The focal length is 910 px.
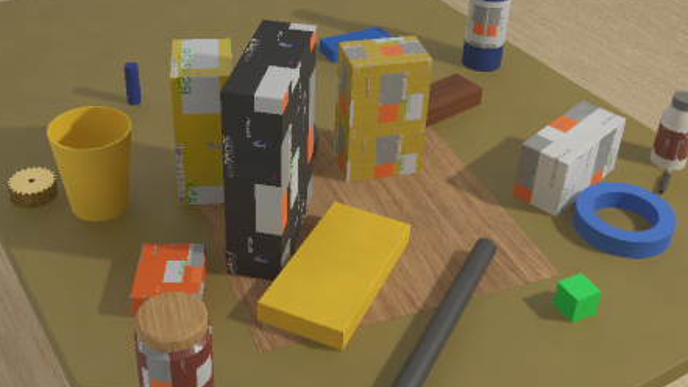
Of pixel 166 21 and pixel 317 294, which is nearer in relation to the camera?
pixel 317 294

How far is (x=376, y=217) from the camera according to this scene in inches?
40.42

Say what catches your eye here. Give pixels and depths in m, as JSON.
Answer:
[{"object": "bottle", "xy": [490, 0], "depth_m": 1.297}, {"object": "block", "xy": [576, 297], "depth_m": 0.928}, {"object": "box", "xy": [169, 272], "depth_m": 0.937}]

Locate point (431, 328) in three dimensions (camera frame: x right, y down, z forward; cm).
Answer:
(8.5, 13.1, 89.2)

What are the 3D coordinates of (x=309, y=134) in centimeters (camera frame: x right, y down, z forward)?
(-3.8, -6.6, 101.8)

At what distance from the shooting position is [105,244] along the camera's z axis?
101.1 centimetres

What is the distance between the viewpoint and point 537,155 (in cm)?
106.2

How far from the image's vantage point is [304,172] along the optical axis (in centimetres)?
102.3

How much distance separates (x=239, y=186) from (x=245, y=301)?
126 millimetres

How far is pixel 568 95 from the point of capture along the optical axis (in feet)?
4.328

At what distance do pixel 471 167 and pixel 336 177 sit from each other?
0.177 meters

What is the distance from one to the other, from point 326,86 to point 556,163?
39.6cm

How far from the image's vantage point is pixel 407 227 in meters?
1.015

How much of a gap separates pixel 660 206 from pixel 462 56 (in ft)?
1.412

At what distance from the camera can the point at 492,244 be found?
3.285 ft

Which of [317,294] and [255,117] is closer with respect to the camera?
[255,117]

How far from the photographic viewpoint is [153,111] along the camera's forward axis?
4.059 ft

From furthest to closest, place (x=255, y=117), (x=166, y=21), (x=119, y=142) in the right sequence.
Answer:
(x=166, y=21) → (x=119, y=142) → (x=255, y=117)
